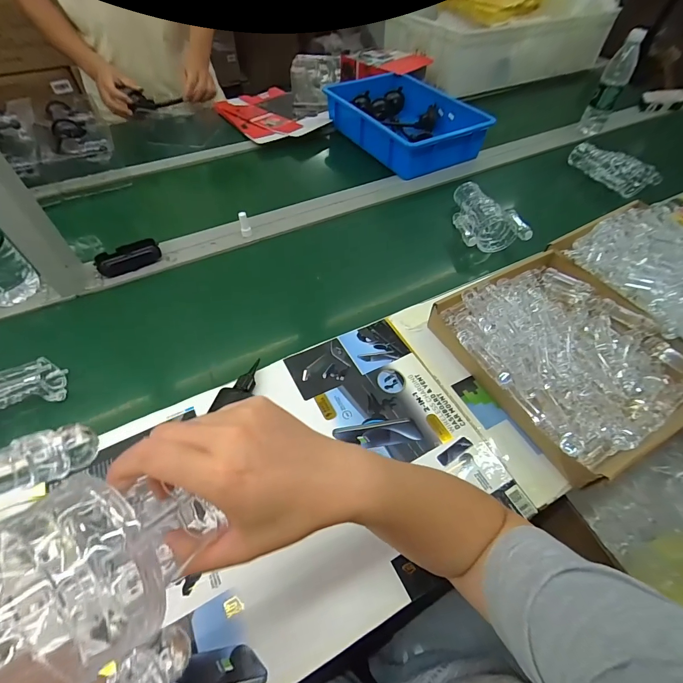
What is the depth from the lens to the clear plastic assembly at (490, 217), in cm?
74.9
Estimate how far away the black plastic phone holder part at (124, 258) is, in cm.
67.2
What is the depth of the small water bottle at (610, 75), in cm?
101.4
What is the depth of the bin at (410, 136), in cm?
96.7
